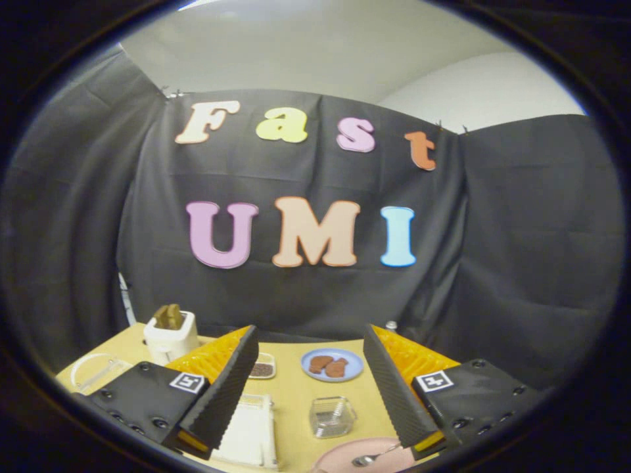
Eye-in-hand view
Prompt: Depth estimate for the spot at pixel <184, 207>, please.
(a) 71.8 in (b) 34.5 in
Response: b

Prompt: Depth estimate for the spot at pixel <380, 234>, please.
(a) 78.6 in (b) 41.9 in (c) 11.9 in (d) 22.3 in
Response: b

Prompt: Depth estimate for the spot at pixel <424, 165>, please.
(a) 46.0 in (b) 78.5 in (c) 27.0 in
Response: a

